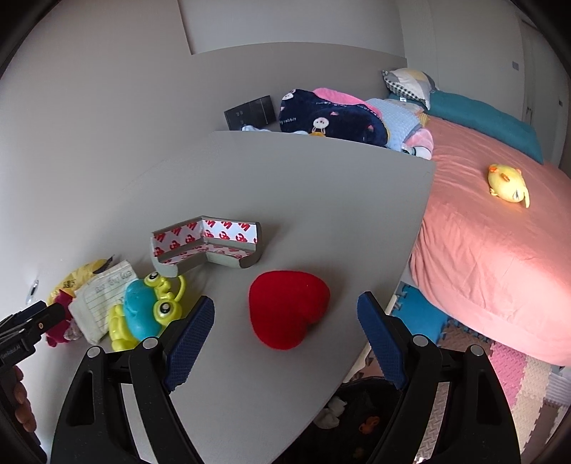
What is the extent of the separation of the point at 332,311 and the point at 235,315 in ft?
0.21

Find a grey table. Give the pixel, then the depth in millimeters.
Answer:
(286,178), 244 millimeters

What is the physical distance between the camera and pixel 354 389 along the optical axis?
55.7 cm

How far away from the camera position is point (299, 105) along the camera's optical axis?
517 mm

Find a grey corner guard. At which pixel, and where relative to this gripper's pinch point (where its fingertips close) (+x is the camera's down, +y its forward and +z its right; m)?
(207, 246), offset (-0.032, 0.028, -0.060)

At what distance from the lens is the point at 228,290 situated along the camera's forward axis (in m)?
0.15

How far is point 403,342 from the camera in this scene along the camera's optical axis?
0.230 ft

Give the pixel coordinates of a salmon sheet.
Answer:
(482, 257)

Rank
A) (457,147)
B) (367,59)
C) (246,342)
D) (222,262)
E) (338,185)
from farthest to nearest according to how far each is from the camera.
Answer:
(367,59), (457,147), (338,185), (222,262), (246,342)

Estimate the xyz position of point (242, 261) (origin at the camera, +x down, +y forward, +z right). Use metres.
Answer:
(0.014, 0.147, -0.030)

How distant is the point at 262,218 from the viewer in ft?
0.66

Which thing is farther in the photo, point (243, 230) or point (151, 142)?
point (151, 142)

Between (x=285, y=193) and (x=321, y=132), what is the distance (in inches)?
13.49

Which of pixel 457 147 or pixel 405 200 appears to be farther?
pixel 457 147

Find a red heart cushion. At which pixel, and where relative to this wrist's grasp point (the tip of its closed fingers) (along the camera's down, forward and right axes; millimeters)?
[289, 311], offset (1, -17, 1)

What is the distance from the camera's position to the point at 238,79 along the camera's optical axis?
46.4 cm

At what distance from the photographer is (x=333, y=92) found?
21.15 inches

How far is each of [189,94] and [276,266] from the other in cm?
47.6

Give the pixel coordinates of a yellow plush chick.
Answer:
[509,184]

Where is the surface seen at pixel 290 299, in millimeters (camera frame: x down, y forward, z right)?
(32, 116, 2)

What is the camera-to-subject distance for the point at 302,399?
0.310ft

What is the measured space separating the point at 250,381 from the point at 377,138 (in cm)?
51.8
